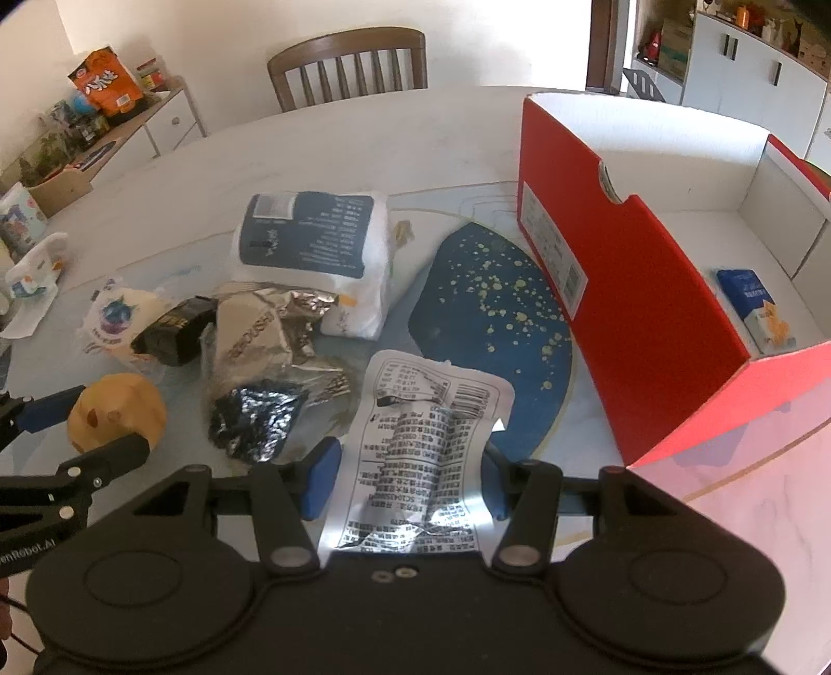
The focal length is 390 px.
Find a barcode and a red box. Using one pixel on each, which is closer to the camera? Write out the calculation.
Barcode: at (471, 399), depth ~ 15.4 cm
Red box: at (714, 190), depth ~ 25.9 cm
Depths: 15.4 < 25.9
Answer: barcode
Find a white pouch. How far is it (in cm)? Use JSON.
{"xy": [330, 242], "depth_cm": 22.1}
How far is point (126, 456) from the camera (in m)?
0.147
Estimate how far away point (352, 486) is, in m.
0.130
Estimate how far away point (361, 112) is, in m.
0.447
